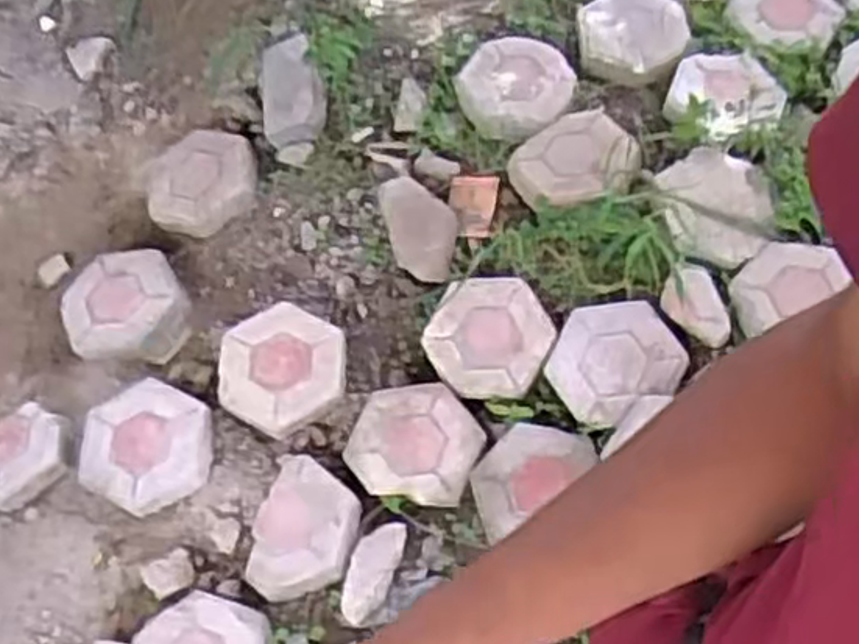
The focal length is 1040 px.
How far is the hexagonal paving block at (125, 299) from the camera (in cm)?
184.5
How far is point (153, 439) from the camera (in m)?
1.651
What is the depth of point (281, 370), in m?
1.687
